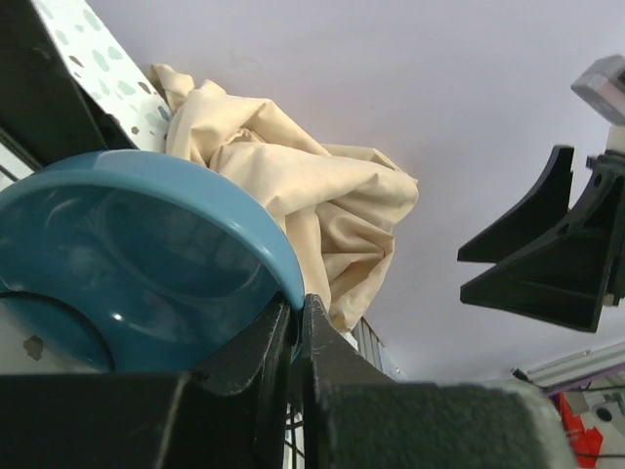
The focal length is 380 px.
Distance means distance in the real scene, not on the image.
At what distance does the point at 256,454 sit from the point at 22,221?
123mm

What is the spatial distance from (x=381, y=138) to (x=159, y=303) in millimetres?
349

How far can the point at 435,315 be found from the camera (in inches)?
24.52

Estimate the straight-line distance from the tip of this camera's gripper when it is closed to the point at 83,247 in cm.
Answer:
9.1

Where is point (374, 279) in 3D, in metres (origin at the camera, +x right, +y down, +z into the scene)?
(0.051, 0.039, 0.348)

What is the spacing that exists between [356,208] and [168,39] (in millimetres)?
261

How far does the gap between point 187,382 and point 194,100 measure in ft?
1.07

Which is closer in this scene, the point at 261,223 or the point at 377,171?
the point at 261,223

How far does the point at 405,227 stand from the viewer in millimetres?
526

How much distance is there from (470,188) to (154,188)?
462 mm

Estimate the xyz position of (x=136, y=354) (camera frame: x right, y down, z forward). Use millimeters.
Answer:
(-82, 52, 170)

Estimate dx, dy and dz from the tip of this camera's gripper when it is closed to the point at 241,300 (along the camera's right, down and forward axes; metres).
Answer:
(-0.027, 0.004, 0.024)

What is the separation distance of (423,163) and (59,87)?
0.40m

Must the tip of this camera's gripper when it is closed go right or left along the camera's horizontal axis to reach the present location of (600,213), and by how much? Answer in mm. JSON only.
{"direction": "right", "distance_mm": 171}

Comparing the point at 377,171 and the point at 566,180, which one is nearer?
the point at 566,180

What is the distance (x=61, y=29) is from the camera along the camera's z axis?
0.28m

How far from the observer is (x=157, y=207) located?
153 millimetres

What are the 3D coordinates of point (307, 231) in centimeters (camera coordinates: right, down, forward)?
(-1.0, -0.6, 33.6)

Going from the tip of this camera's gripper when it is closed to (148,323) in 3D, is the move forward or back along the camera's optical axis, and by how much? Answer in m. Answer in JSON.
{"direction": "forward", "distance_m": 0.026}

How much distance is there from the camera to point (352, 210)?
405mm

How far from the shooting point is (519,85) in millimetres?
423

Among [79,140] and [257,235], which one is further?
[79,140]

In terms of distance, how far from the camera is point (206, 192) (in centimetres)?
11.1

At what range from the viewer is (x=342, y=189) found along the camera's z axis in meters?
0.32

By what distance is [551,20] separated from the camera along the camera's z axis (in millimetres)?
388

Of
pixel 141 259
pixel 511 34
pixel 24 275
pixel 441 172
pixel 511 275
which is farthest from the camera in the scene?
pixel 441 172

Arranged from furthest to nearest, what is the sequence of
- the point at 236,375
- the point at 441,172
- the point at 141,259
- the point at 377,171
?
1. the point at 441,172
2. the point at 377,171
3. the point at 141,259
4. the point at 236,375
